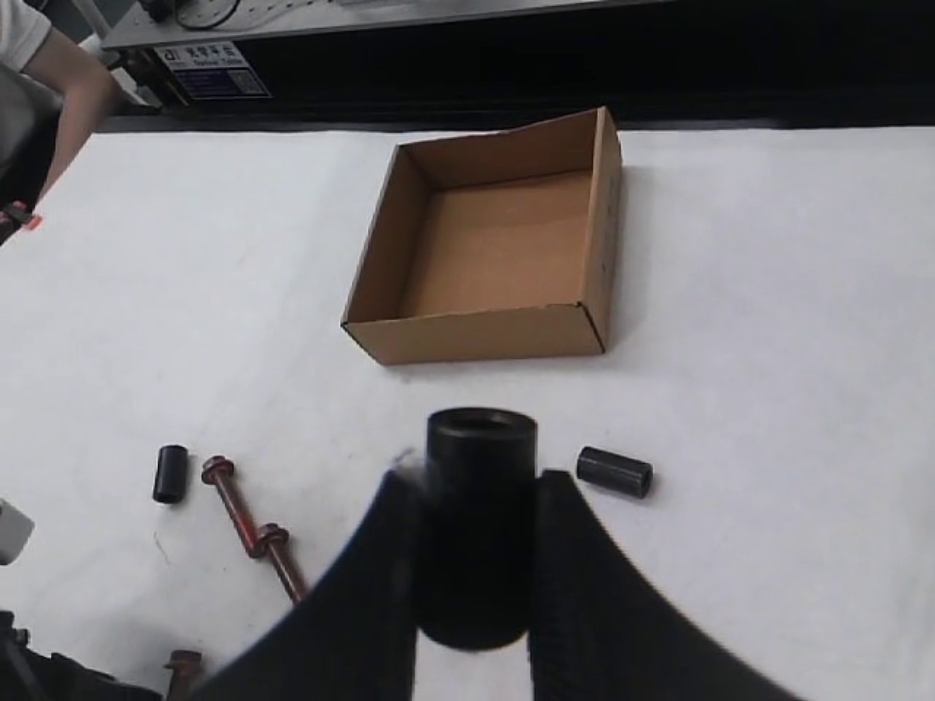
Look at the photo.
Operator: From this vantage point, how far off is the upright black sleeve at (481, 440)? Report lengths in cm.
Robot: 10.4
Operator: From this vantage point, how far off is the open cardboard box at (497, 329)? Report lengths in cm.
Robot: 38.9
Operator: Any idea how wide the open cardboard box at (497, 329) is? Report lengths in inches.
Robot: 6.2
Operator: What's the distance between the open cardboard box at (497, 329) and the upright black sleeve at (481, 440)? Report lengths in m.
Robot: 0.285
